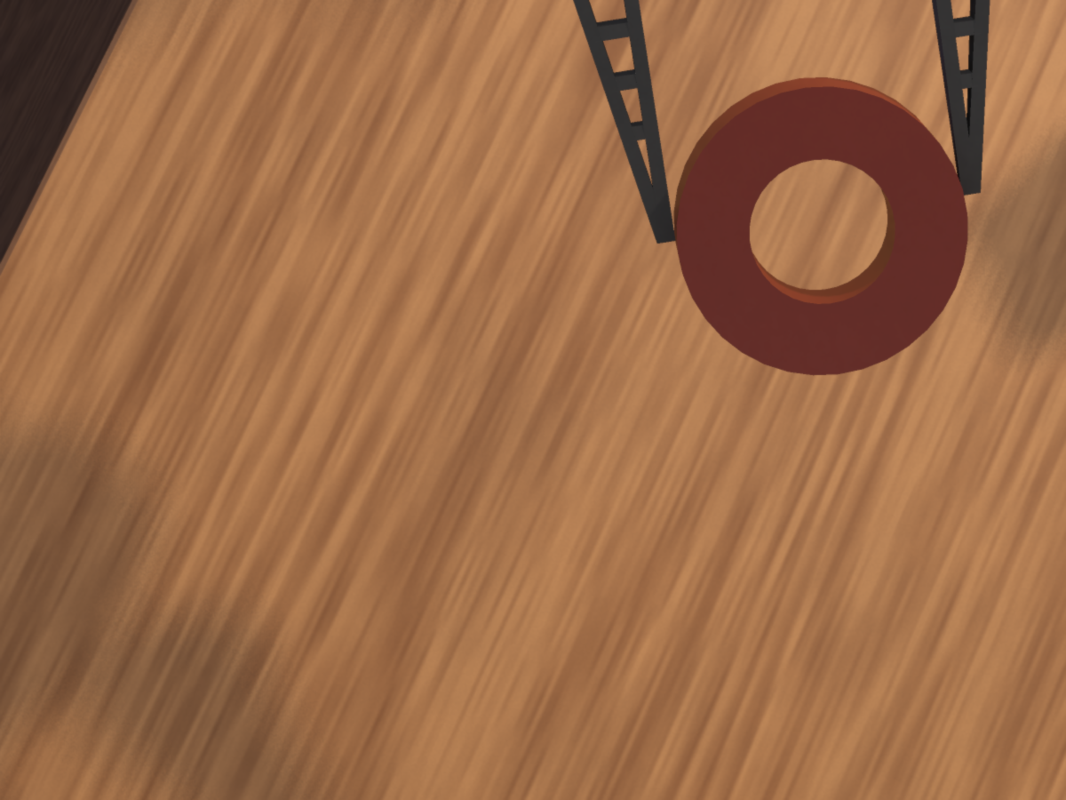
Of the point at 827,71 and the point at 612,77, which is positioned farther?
the point at 827,71

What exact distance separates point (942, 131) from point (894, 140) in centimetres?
20.9

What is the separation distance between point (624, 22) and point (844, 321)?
0.268ft

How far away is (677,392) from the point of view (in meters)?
1.02

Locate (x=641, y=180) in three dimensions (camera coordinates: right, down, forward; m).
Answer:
(0.024, -0.048, 0.842)

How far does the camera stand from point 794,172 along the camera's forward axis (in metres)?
1.04

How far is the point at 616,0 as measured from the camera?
1.05 metres

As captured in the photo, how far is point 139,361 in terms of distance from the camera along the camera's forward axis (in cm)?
102.2

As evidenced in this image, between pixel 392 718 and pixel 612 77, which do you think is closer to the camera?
pixel 612 77

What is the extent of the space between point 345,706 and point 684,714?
0.291 feet

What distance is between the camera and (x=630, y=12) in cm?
83.2

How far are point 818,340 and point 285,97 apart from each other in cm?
24.7

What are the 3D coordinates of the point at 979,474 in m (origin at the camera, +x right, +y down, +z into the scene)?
(0.119, 0.020, 1.015)

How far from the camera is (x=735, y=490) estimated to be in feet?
3.33

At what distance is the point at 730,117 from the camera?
836mm

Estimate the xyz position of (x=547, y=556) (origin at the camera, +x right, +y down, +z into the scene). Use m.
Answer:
(0.004, 0.041, 1.009)

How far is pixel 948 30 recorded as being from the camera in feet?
2.74

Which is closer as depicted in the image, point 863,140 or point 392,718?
point 863,140

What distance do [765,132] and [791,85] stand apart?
0.01 m

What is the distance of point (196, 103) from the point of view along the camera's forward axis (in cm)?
104.0

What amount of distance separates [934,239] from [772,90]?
0.05 metres
